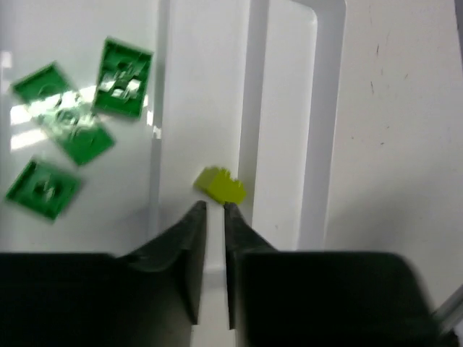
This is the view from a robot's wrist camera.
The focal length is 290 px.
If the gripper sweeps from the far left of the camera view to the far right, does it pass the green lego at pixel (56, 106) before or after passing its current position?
before
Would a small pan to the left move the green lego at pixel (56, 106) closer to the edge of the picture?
no
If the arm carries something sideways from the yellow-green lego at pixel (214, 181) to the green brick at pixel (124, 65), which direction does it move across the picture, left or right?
left
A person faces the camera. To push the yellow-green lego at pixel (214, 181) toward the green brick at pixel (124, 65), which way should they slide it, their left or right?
right
